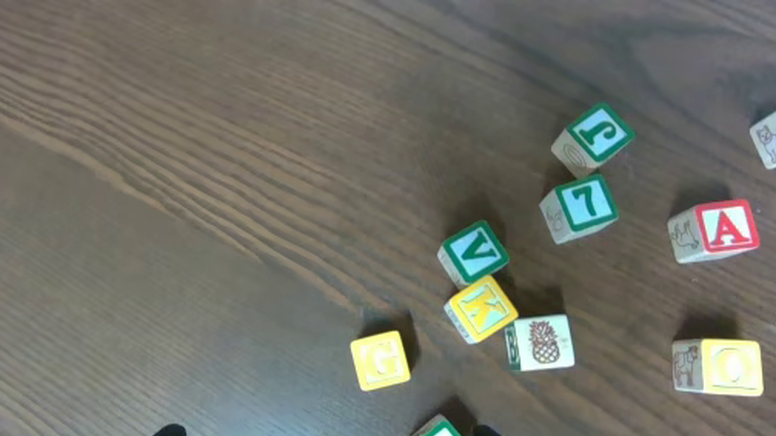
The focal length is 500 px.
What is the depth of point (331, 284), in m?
0.338
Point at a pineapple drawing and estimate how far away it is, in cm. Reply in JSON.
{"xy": [539, 342], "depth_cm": 28.6}
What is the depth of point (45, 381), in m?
0.352
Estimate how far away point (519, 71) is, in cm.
34.6
